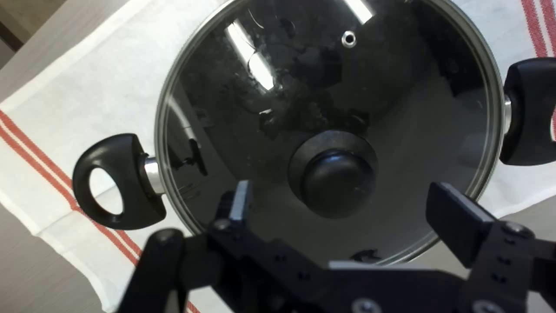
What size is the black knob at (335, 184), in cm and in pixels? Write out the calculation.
Real size ≈ 4.4 cm
Endpoints: (303, 173), (370, 196)
Size in the image = √((370 - 303)² + (196 - 173)²) = 71 px
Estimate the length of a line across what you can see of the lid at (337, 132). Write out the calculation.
Real size ≈ 24.3 cm
Endpoints: (157, 132), (501, 132)
Size in the image = 501 - 157 = 344 px
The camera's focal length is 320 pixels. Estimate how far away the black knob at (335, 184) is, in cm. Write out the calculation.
Depth = focal length × real size / size in the image = 320 × 4.4 / 71 = 19.8 cm
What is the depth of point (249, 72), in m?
0.201
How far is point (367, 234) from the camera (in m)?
0.245
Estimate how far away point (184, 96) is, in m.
0.216
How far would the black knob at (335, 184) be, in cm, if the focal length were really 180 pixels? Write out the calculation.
Depth = focal length × real size / size in the image = 180 × 4.4 / 71 = 11.2 cm
